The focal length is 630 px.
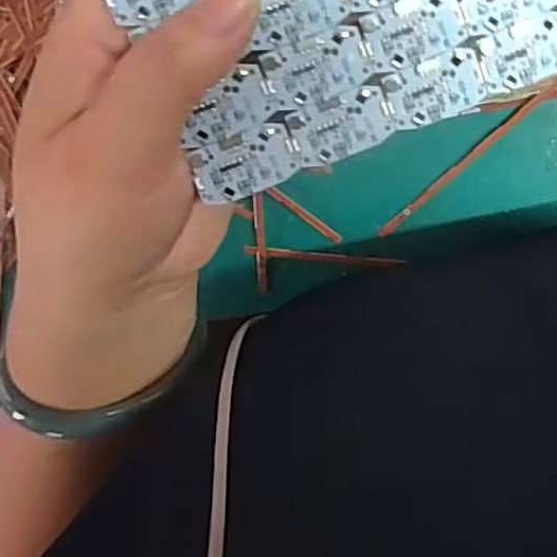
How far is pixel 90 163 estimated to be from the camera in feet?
0.54

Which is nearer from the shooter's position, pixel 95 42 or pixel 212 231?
pixel 95 42

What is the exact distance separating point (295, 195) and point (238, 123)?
14.4cm

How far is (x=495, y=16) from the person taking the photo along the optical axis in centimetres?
16.4

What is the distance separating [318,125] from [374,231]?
0.483 ft

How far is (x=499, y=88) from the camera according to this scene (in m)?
0.17

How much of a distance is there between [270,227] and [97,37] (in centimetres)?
16.9

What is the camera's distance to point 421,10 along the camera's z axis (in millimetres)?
164

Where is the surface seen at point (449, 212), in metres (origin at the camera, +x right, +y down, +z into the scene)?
(0.086, -0.033, 0.305)

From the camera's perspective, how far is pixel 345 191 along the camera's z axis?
0.32 meters

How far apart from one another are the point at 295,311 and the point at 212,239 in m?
0.05

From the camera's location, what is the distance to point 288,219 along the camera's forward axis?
1.074 ft

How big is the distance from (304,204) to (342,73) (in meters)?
0.15

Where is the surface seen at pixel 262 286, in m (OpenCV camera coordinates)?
(-0.007, 0.003, 0.344)

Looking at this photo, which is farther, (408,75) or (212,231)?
(212,231)

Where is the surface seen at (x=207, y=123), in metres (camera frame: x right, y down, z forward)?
(-0.020, -0.044, 0.181)

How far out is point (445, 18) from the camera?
6.49 inches

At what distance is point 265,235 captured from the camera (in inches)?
13.08

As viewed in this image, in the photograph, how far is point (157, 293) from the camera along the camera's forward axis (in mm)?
226

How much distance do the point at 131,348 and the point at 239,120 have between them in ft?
0.31
